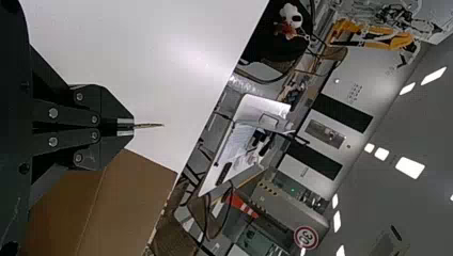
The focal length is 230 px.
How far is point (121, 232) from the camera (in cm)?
22.6
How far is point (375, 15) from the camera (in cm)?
312.5
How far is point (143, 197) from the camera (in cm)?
23.1
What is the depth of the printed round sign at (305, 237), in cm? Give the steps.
Actual size ≈ 44.2 cm
Edge pixels: (294, 237), (317, 237)
Apparent size = 317 - 294 = 23 px
Distance from the camera = focal length * actual size / apparent size = 230 * 44.2 / 23 = 442.0 cm
